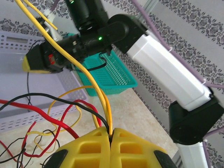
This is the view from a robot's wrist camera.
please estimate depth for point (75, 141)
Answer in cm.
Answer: Maybe 7.3 centimetres.
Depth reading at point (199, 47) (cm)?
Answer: 65.3 centimetres.
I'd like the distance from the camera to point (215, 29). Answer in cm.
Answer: Estimated at 60.6 centimetres.
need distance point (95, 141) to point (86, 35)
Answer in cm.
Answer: About 24.8 centimetres.
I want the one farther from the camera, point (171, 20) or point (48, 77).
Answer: Looks like point (171, 20).
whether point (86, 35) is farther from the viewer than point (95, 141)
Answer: Yes.
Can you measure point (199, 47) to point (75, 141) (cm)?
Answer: Looks like 76.3 centimetres.
